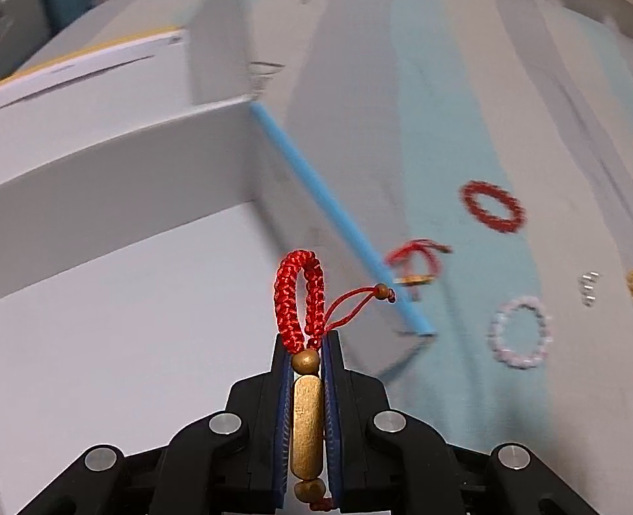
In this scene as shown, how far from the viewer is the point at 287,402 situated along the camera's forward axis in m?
0.095

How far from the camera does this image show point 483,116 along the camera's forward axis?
0.537 metres

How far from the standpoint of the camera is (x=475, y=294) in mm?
349

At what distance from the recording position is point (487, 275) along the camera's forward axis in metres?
0.362

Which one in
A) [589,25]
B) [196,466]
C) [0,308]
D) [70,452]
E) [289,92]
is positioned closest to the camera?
[196,466]

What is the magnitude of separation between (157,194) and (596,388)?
0.445 m

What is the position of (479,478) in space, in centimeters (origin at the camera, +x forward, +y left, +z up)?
(6.6, -3.3, -4.4)

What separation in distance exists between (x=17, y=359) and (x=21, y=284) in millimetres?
76

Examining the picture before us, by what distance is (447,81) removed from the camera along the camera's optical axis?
0.589 meters

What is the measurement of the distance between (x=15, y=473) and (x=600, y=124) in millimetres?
957

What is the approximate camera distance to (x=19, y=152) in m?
0.395

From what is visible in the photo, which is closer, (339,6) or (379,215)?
(379,215)

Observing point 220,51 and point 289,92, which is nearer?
point 220,51

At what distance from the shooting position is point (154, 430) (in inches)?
10.23

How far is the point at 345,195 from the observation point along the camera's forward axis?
1.335ft

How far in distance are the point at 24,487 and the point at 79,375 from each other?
111 millimetres

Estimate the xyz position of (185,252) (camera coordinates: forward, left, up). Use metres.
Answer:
(0.352, 0.120, 0.005)

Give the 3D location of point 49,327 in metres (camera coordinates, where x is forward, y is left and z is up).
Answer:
(0.294, 0.236, -0.063)

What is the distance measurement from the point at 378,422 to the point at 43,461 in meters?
0.300

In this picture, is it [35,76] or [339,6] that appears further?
[339,6]

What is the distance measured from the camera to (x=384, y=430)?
0.241ft

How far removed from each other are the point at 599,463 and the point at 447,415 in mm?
168

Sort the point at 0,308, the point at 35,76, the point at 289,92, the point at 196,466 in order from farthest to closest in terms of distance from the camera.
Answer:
the point at 289,92, the point at 35,76, the point at 0,308, the point at 196,466
